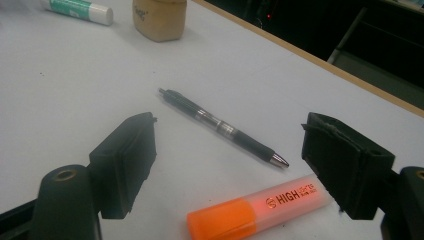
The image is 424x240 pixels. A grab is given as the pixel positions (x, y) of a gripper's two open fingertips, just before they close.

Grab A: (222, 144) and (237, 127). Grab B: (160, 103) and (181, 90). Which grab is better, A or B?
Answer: A

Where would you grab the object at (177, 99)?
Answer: [[207, 134], [224, 118]]

